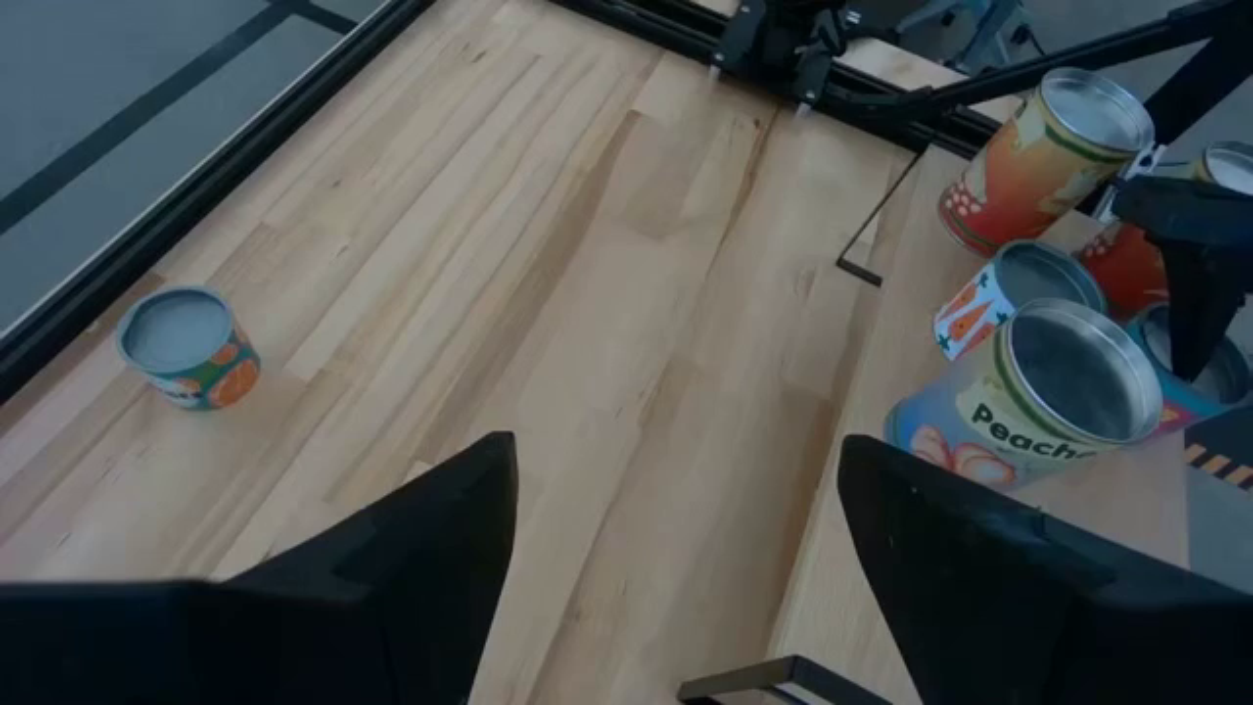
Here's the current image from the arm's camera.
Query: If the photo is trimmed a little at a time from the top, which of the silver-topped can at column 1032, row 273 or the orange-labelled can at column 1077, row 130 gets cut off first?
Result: the orange-labelled can
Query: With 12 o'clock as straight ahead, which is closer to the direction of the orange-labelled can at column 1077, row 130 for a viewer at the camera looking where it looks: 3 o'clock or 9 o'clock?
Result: 3 o'clock
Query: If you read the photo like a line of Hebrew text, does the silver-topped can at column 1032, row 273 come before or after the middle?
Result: before
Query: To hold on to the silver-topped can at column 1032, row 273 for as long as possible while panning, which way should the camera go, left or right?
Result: right
